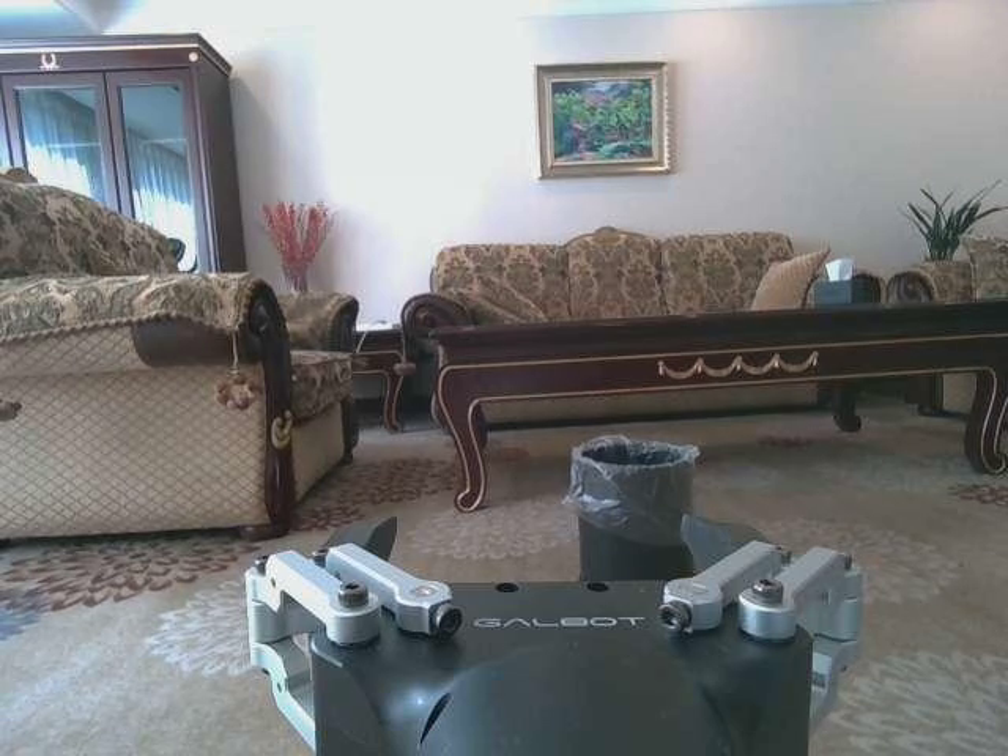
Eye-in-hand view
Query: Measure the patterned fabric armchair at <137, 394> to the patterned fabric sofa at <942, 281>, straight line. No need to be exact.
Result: approx. 293cm
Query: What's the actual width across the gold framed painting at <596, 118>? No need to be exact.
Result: approx. 75cm
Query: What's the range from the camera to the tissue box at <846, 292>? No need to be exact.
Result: approx. 200cm
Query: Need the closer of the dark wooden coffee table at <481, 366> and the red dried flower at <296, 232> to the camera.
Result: the dark wooden coffee table
